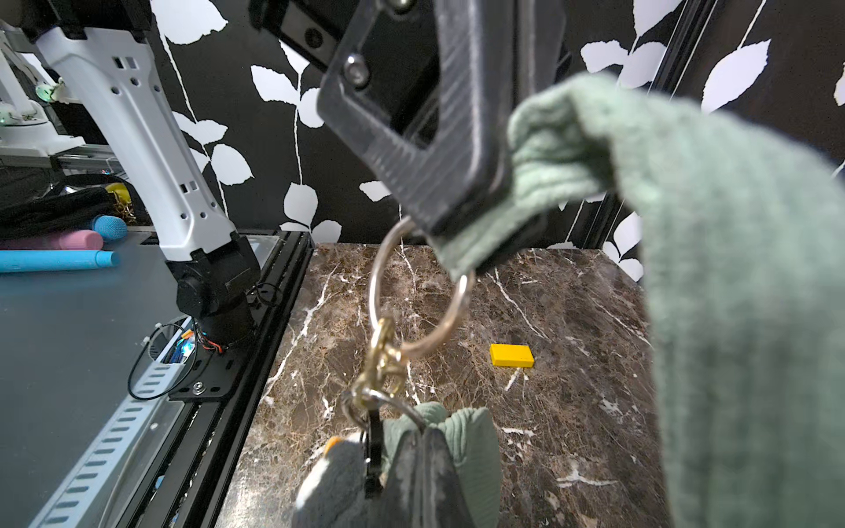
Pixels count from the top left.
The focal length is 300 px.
Along where the gripper points, the separation between its tips and the yellow block at pixel column 506, row 354 is 0.28 metres.
To center on the yellow block at pixel column 506, row 354, the arm must translate right.
